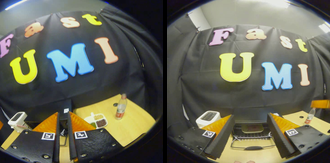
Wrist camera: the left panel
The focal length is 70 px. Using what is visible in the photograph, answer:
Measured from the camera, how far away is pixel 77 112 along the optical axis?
63.3 cm

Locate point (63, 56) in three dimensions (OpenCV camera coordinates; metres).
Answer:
(-0.133, -0.218, 0.519)

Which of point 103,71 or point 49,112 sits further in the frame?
point 103,71

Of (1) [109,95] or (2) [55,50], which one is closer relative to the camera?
(2) [55,50]

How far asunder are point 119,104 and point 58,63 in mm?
546

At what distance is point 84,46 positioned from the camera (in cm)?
52.6

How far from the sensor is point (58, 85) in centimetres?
57.9

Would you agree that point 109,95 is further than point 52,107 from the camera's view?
Yes

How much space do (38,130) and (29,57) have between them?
64.6cm

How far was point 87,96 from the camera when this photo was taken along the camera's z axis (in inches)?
25.71

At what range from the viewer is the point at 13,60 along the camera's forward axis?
43.8 cm

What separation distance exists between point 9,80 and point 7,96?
0.204m

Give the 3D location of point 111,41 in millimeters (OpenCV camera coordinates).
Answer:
(320, -407, 544)

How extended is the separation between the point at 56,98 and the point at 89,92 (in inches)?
12.00

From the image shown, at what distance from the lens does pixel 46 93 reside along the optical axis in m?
0.585

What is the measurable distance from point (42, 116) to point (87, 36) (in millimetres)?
770

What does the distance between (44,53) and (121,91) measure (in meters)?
0.879

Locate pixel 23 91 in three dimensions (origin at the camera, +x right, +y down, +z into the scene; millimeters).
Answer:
(-550, 107, 526)

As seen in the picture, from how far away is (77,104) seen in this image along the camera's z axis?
66.3cm

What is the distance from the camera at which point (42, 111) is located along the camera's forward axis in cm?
42.6

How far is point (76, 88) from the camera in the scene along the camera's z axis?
613 mm
